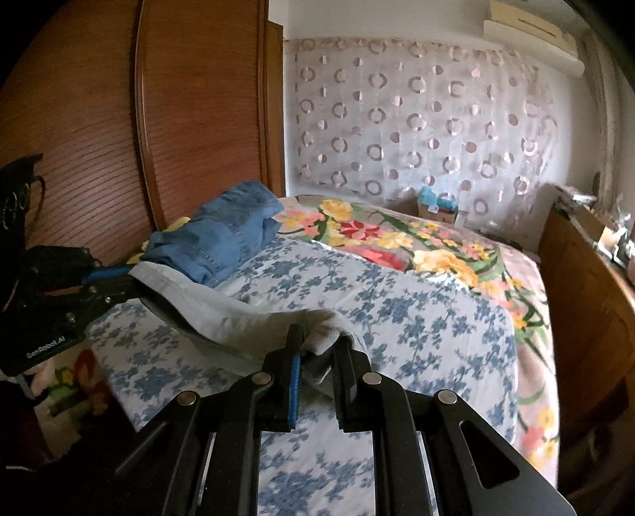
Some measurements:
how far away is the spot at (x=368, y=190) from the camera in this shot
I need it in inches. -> Around 80.8 inches.
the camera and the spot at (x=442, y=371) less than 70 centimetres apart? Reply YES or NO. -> YES
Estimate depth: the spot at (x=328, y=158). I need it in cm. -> It's roughly 205.2 centimetres from the lens.
